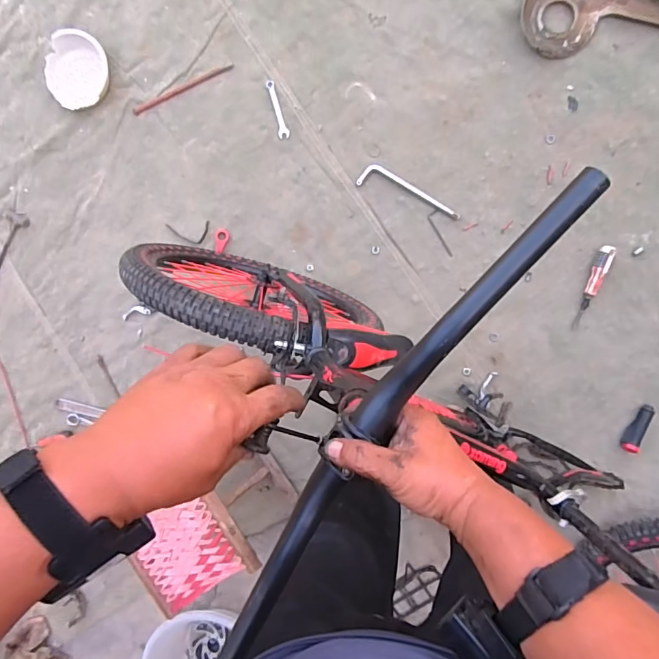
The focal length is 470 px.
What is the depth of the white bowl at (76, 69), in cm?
118.1
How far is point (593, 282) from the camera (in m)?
1.048
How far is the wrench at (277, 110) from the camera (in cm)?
114.9
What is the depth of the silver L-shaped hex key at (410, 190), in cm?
111.6
